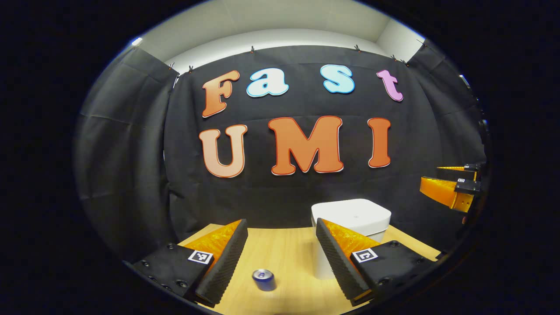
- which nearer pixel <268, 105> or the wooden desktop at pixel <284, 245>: wooden desktop at pixel <284, 245>
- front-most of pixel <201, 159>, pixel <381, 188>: pixel <381, 188>
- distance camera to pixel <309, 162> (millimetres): 669
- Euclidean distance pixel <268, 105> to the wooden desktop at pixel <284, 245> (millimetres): 794
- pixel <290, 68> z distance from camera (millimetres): 654
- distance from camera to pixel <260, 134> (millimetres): 697
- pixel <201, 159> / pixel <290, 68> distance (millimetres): 823
